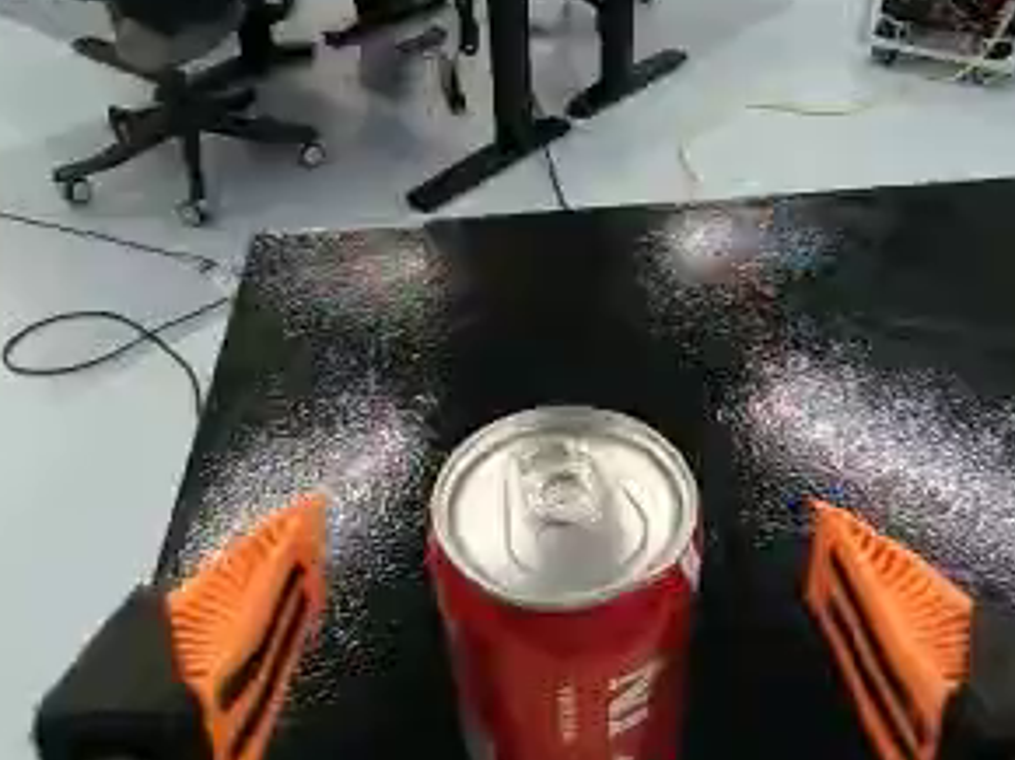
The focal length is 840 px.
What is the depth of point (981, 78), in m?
2.746
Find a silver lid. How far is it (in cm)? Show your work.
Pixel: (565, 506)
Edge pixels: (432, 507), (694, 507)
Span in the image = 694 − 432 = 262 px
Real span ≈ 5.3 cm
Distance = focal length × real span ÷ span in the image = 840 × 5.3 ÷ 262 = 17.0 cm
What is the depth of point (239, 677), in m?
0.141
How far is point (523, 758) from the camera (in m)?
0.184
